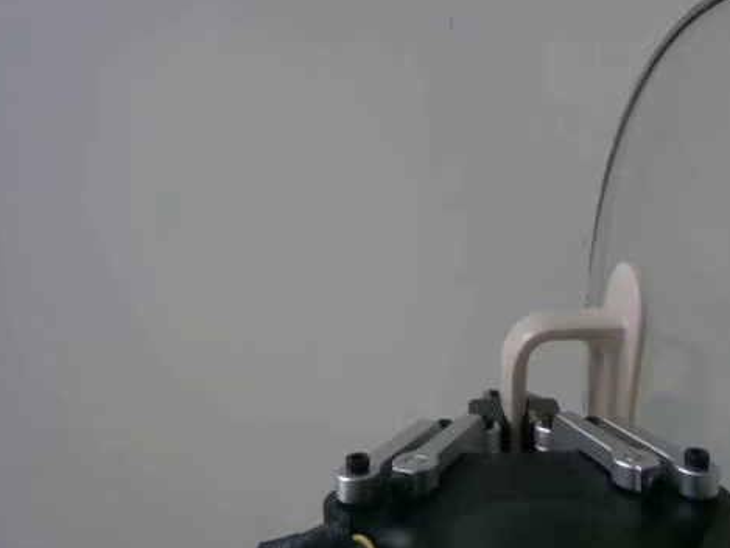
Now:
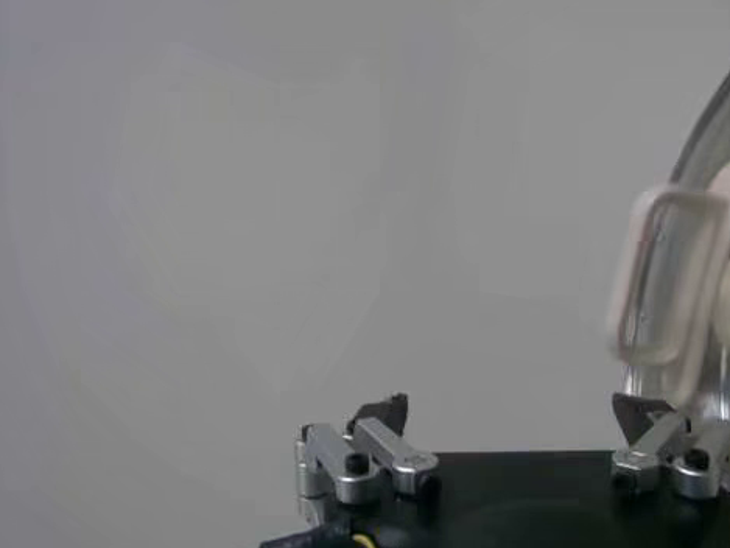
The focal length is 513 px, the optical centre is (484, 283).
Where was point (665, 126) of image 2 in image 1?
out of view
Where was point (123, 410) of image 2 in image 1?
[264, 401]
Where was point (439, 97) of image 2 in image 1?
[489, 14]
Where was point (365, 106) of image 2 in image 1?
[415, 47]
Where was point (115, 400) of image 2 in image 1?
[256, 394]
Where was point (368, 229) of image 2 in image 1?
[448, 174]
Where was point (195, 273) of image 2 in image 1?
[295, 258]
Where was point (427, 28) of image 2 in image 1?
out of view
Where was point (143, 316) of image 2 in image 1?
[260, 311]
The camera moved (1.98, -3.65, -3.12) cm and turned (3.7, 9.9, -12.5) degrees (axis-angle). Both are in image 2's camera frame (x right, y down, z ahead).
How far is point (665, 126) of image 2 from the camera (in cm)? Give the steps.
Same point in image 1: out of view, so can't triangulate
Depth by eye ≈ 56.9 cm
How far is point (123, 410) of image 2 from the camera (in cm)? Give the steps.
Same point in image 1: (264, 401)
Lens distortion: small
With the camera's turn undone = (264, 401) rotated by (-3.7, -9.9, 12.5) degrees = (118, 383)
Parallax in y = 383 − 410 = -27 px
Pixels from centre = 383 − 283 = 100 px
Depth = (focal length × move down − pixels from centre × move ahead) / parallax = (513 × (-3.65) − 100 × (-3.12)) / (-27) = (-1872.45 − (-312)) / (-27) = -1560.45 / (-27) = 57.8 cm
